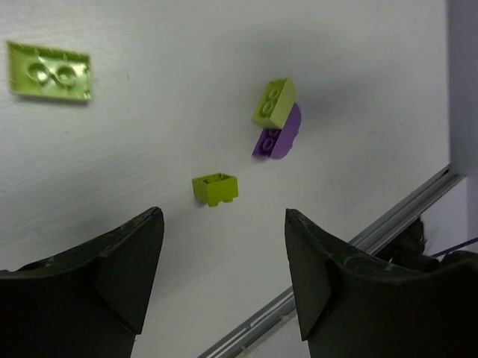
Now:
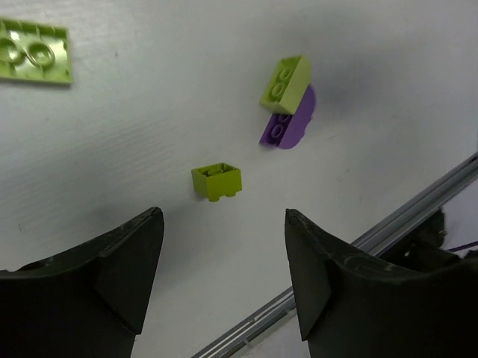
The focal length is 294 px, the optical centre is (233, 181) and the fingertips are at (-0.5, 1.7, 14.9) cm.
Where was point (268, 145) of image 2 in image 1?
[260, 156]
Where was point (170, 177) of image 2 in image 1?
[173, 186]
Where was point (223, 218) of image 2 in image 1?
[221, 223]
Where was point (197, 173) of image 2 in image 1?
[198, 181]
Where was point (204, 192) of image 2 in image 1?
[204, 197]
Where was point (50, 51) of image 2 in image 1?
[74, 74]
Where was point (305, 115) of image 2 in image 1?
[293, 129]
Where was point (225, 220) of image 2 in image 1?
[222, 225]
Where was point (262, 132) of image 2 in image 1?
[254, 145]
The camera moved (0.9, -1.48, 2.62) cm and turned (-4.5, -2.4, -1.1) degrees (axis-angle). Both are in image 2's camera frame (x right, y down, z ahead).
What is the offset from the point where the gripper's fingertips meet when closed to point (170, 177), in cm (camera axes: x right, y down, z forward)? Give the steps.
In image 1: (173, 186)
Lens distortion: small
With the camera's turn undone = (173, 186) rotated by (4.5, 2.4, 1.1) degrees = (186, 162)
Disparity in x = 186 - 170 = 16 px
Pixels from centre = 186 - 233 = -47 px
Depth = (focal length × move right - pixels from centre × move ahead) / disparity = (294 × 0.9 - (-47) × 2.62) / 16 = (264.6 - (-123.14)) / 16 = 387.74 / 16 = 24.2 cm
Right of the camera = (x - centre x) × depth / focal length = (170 - 233) × 24.2 / 294 = -5.2 cm
Down from the camera = (y - centre y) × depth / focal length = (177 - 181) × 24.2 / 294 = -0.3 cm
Offset = (right, down, depth) - fingertips = (-5.2, -0.3, 24.2) - (-0.5, 1.7, 14.9) = (-4.7, -2.0, 9.3) cm
Between the fingers? no
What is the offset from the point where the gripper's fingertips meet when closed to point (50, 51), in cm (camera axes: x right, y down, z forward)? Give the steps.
In image 1: (74, 74)
Lens distortion: small
With the camera's turn undone = (74, 74) rotated by (4.5, 2.4, 1.1) degrees = (87, 47)
Disparity in x = 87 - 50 = 37 px
Pixels from centre = 87 - 233 = -146 px
Depth = (focal length × move right - pixels from centre × move ahead) / disparity = (294 × 0.9 - (-146) × 2.62) / 37 = (264.6 - (-382.52)) / 37 = 647.12 / 37 = 17.5 cm
Right of the camera ≈ -11.1 cm
Down from the camera ≈ -7.9 cm
Offset = (right, down, depth) - fingertips = (-11.1, -7.9, 17.5) - (-0.5, 1.7, 14.9) = (-10.6, -9.6, 2.6) cm
Between the fingers? no
